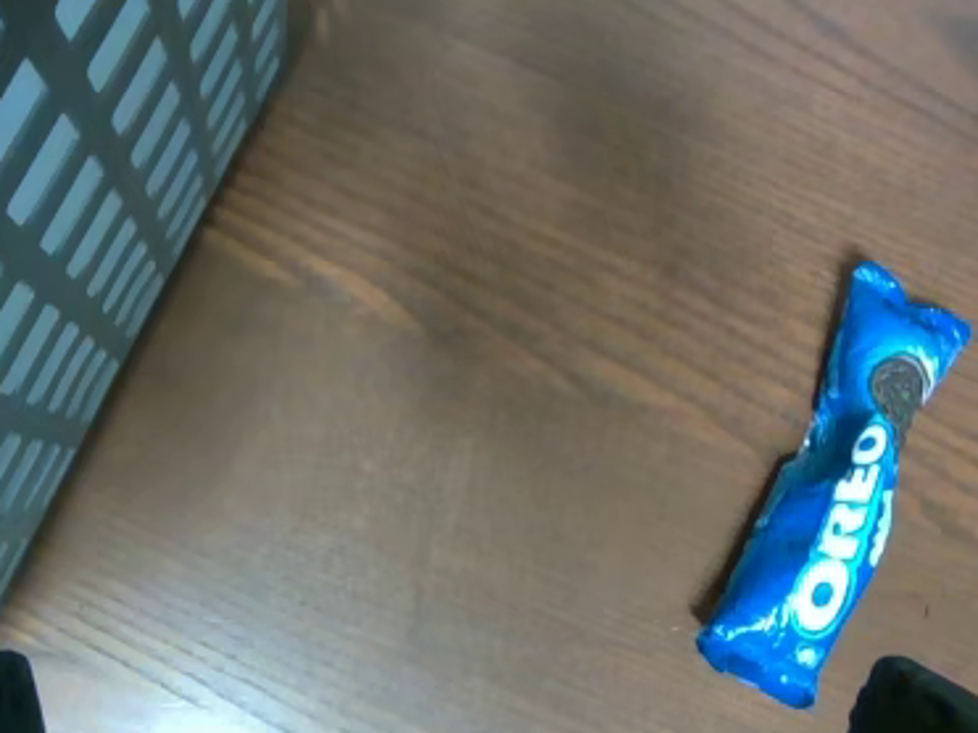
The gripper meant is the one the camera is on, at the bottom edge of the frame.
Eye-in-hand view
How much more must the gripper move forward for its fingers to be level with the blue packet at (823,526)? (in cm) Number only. 21.6
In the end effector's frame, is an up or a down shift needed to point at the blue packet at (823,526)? down
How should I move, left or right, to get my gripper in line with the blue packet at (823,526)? right
